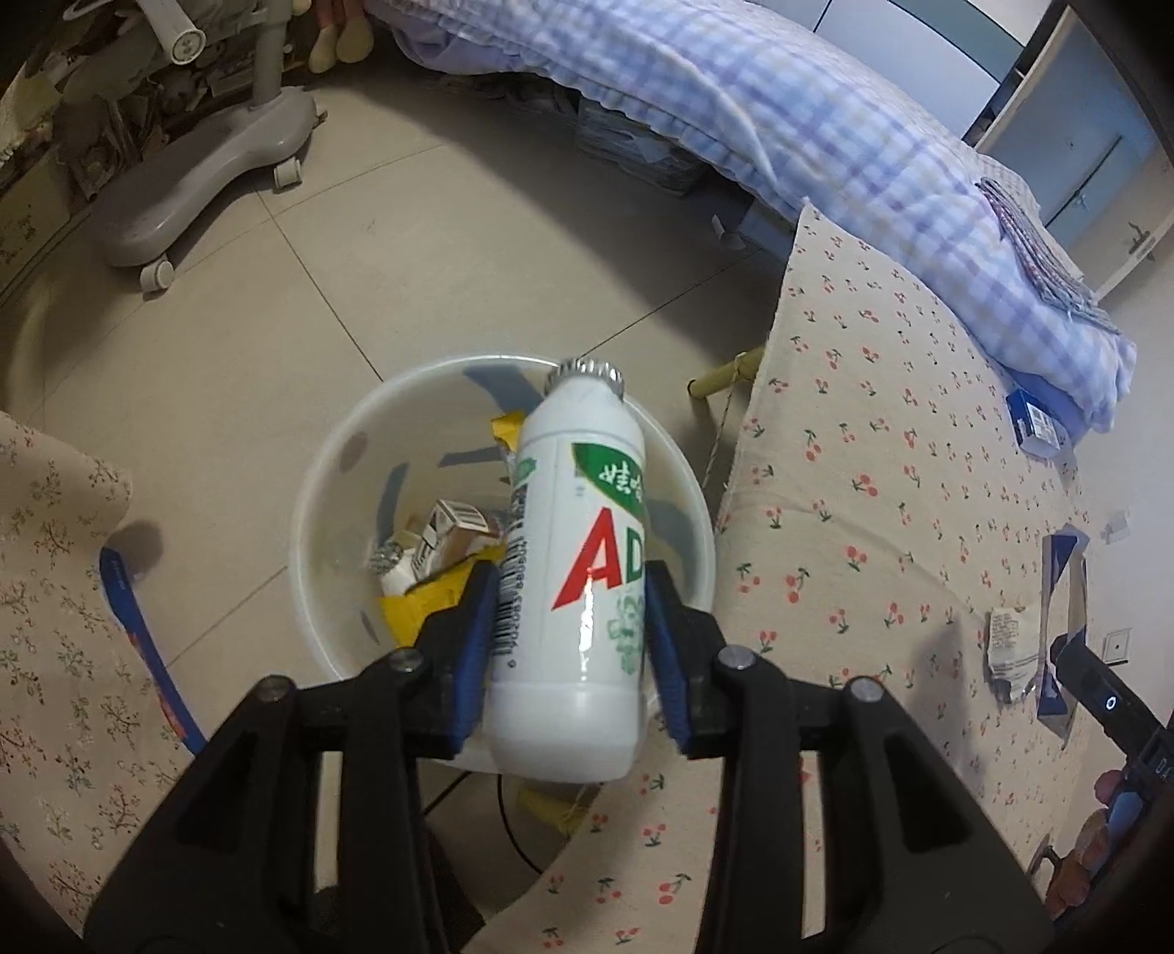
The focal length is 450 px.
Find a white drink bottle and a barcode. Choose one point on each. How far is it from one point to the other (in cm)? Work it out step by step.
White drink bottle: at (564, 710), depth ~ 8.1 cm
Barcode: at (507, 621), depth ~ 9.3 cm
Offset in the image plane ~ 2.0 cm
Depth offset = 9.3 - 8.1 = 1.2 cm
Total distance = sqrt(offset in the image plane**2 + depth offset**2) = sqrt(2.0**2 + 1.2**2) = 2.3 cm
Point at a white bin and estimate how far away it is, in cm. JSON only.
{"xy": [417, 442], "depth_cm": 23.5}
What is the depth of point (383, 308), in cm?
56.1
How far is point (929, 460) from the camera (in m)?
0.232
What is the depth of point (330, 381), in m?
0.509
